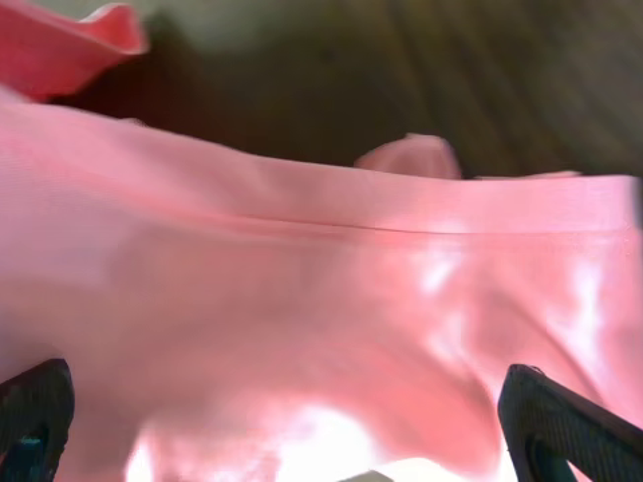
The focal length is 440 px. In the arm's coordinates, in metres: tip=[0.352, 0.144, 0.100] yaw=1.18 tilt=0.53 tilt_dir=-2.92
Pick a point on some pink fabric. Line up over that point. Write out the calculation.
Pink fabric: at (291, 308)
Where the gripper would land: (348, 330)
Error right in the picture ~ -0.021 m
Error up in the picture ~ 0.009 m
Picture right, in the arm's axes = (cos(yaw), sin(yaw)) = (cos(1.18), sin(1.18)) = (0.381, 0.925)
Picture up, in the arm's axes = (-sin(yaw), cos(yaw)) = (-0.925, 0.381)
Move = error right * picture right + error up * picture up = -0.021 * (0.381, 0.925) + 0.009 * (-0.925, 0.381) = (-0.016, -0.016) m
Target = tip + move = (0.352, 0.144) + (-0.016, -0.016) = (0.336, 0.128) m
Length of the move = sqrt((-0.016)**2 + (-0.016)**2) = 0.023 m
Lined up to begin with (within 0.02 m)? 0.023 >= 0.02, so no
